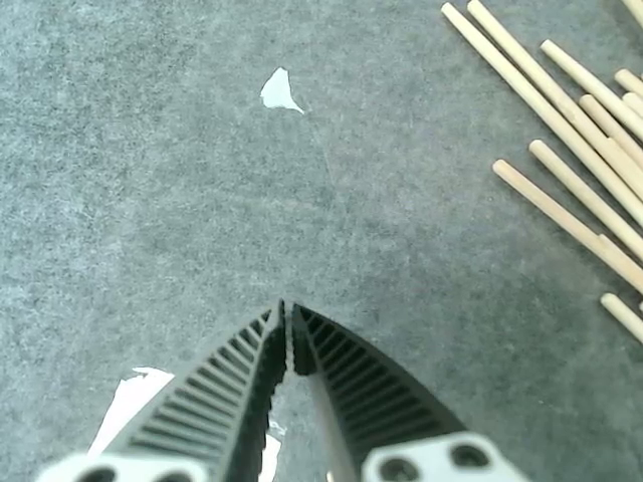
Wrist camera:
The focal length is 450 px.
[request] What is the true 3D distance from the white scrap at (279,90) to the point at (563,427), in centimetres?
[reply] 17.8
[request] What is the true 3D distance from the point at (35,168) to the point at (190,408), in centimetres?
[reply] 17.2
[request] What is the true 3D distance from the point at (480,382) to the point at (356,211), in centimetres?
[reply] 8.3
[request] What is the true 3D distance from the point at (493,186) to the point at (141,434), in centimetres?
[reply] 15.8
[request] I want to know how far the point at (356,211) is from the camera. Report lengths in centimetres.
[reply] 19.1
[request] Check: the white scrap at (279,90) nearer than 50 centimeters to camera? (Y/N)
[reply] Y
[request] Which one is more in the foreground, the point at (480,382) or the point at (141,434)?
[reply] point at (141,434)
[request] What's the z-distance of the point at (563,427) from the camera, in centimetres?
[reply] 16.8
